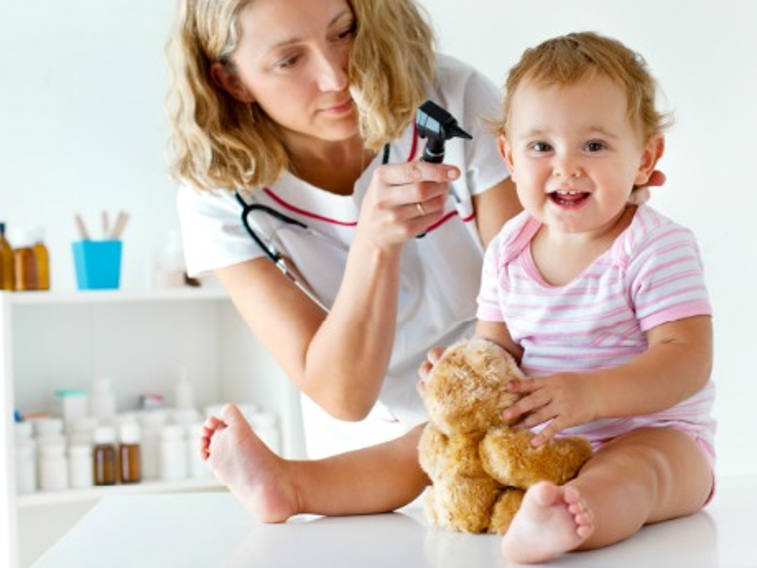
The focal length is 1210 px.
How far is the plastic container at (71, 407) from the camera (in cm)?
319.5
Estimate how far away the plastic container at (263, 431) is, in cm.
320.7
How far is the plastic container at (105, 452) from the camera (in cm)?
308.6
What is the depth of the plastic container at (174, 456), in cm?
314.5
